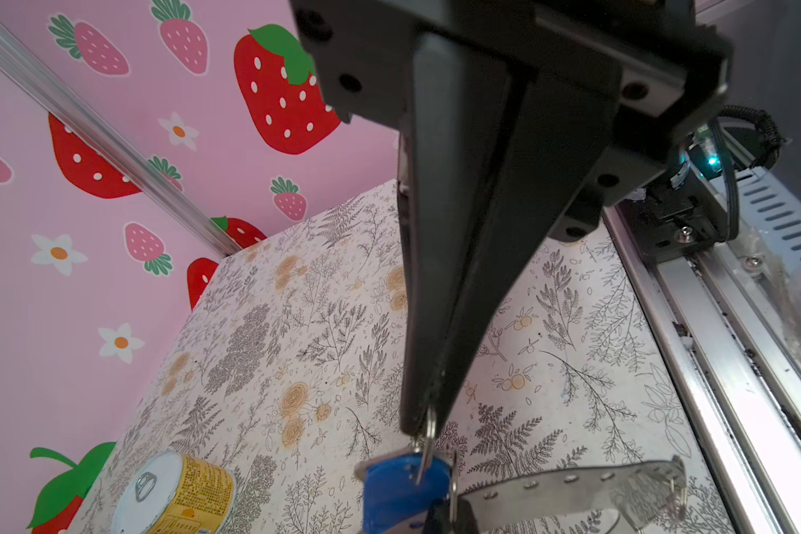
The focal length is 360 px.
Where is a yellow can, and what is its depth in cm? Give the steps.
Position in the image: (175, 504)
Edge pixels: (127, 488), (222, 524)
Size in pixels = sqrt((222 - 127)^2 + (524 - 488)^2) = 102 px
Real size: about 9.6 cm
Distance from the camera = focal length * real size / size in pixels = 360 * 9.6 / 102 = 33.9 cm
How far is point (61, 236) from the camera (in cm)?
55.2
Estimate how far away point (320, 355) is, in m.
0.429
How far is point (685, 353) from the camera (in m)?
0.256
